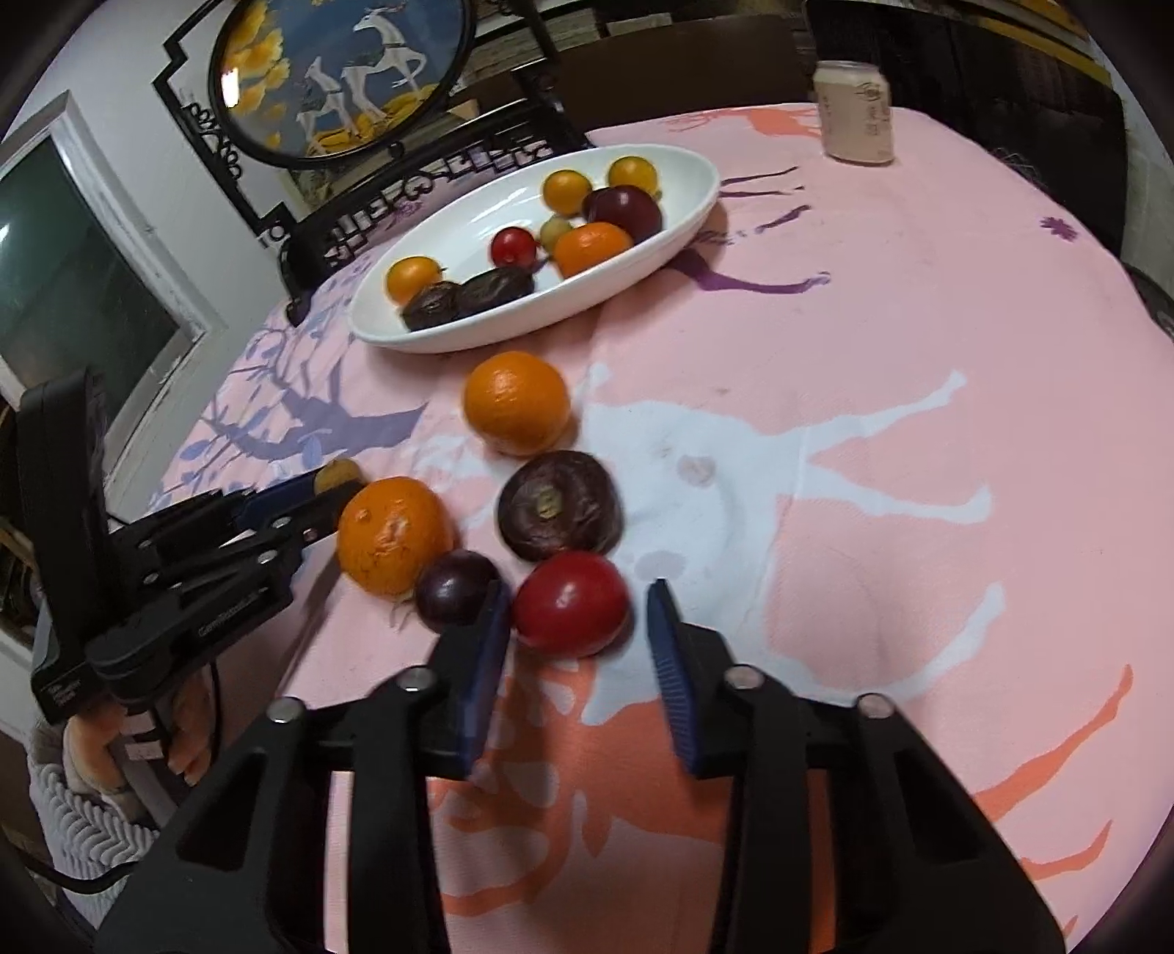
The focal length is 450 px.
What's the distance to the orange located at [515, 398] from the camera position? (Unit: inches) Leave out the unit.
6.1

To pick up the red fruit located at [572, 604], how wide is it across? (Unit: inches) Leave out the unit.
1.2

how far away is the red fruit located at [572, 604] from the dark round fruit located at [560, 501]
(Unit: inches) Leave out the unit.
1.5

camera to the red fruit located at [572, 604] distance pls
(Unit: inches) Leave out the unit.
4.4

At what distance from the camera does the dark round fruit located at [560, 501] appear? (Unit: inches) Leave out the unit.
5.5

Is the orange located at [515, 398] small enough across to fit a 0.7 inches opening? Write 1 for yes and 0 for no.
0

